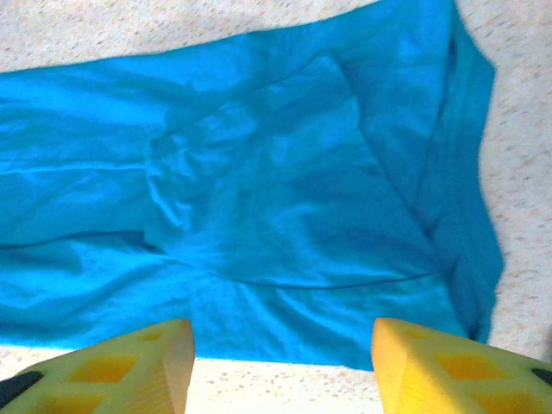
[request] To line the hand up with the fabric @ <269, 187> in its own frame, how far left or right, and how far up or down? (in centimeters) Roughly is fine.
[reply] left by 1 cm; down by 2 cm
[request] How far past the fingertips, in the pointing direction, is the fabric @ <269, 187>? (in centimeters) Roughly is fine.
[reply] approximately 16 cm
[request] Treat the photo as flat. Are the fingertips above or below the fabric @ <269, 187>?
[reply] below
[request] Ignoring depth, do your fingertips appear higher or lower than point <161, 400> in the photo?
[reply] higher
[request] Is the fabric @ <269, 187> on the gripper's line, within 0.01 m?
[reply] no
